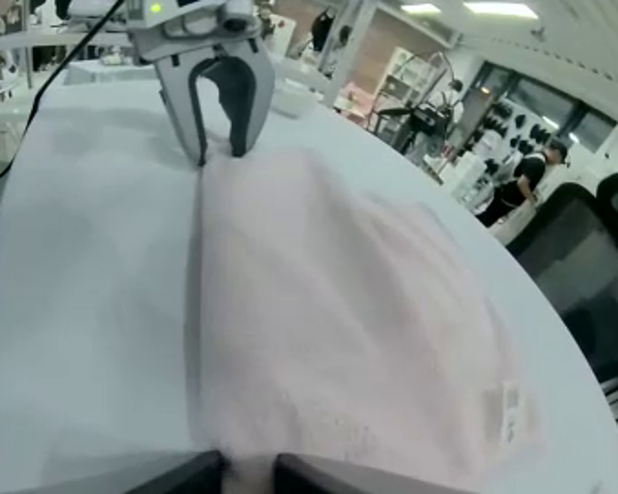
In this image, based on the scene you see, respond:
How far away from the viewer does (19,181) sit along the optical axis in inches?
6.33

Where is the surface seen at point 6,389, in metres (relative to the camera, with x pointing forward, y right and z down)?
(0.065, -0.135, 0.057)

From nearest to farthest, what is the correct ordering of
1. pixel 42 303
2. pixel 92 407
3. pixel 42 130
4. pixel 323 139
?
pixel 92 407 → pixel 42 303 → pixel 42 130 → pixel 323 139

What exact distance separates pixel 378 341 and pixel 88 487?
0.551ft

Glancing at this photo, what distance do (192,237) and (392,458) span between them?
18.6 centimetres

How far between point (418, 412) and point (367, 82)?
5718mm

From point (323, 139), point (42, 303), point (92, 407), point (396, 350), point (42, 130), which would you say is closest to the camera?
point (92, 407)

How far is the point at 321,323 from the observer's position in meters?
0.152

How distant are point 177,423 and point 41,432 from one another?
0.207 feet

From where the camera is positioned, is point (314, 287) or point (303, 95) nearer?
point (314, 287)

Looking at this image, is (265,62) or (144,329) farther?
(265,62)

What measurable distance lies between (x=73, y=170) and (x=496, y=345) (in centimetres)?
42.6

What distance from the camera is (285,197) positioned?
0.237 m

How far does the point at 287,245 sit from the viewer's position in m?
0.187

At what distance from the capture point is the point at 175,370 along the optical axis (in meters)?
0.110

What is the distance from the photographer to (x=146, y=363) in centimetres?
10.7

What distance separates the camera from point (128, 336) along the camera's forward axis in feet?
0.369

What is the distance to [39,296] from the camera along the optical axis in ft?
0.343

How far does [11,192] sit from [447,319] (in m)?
0.383

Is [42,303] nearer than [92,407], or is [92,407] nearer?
[92,407]

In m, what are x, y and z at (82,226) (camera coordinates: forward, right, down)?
(0.152, -0.153, -0.022)

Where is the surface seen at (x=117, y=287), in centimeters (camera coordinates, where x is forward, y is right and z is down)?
(13.0, -10.8, 1.9)

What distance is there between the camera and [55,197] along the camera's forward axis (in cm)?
16.2
